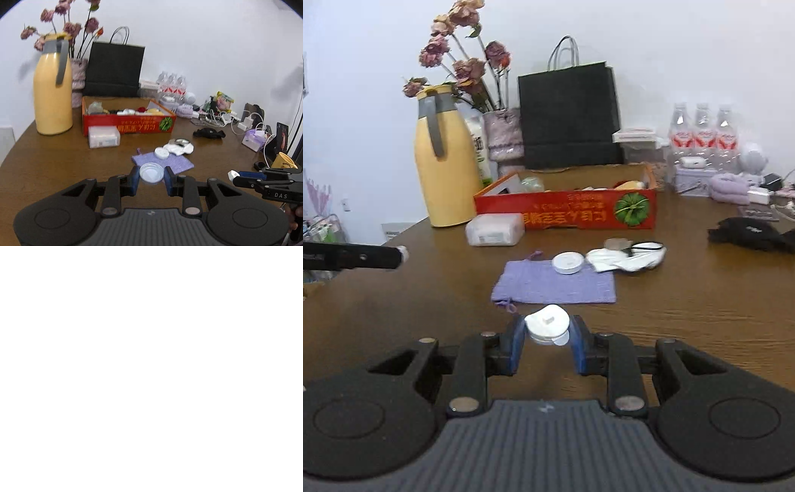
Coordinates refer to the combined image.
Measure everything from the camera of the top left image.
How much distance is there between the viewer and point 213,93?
924 mm

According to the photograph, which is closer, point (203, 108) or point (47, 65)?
point (47, 65)

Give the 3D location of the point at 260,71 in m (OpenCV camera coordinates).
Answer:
(1.069, -0.644, 0.958)

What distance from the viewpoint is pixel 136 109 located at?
64.1cm

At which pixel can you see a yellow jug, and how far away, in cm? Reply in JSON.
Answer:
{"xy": [52, 98], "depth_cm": 31.4}

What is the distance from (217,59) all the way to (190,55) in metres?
0.238

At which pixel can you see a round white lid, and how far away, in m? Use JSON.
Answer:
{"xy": [151, 172], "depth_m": 0.149}

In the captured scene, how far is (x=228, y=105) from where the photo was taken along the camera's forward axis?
0.972m

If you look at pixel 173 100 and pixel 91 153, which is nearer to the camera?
pixel 91 153

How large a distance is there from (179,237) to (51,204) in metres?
0.065

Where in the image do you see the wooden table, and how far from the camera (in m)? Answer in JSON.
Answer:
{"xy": [56, 162], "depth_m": 0.268}

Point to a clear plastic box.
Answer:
(103, 136)

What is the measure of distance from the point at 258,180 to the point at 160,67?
28.99 inches

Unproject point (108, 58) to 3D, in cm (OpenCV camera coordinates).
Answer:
(-19.3, -34.9, 53.7)

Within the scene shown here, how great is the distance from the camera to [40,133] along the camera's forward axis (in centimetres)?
34.5

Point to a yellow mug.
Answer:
(284, 164)

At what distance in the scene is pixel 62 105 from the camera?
0.353 meters

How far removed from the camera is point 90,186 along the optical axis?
8.2 centimetres

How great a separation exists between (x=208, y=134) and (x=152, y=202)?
398 mm

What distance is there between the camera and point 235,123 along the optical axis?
898mm

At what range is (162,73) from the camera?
74.3 cm

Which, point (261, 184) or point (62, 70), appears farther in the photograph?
point (62, 70)
